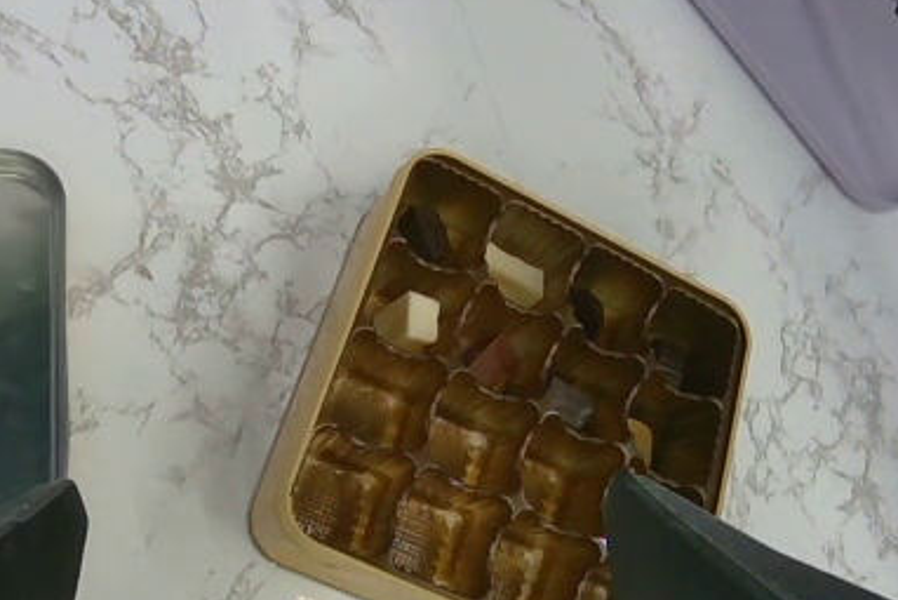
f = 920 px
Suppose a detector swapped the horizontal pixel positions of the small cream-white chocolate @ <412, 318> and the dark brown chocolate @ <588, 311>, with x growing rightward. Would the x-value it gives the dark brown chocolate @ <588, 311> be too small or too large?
Too small
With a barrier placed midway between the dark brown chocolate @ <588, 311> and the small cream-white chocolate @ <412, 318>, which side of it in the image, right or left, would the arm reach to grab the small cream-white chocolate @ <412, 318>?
Left
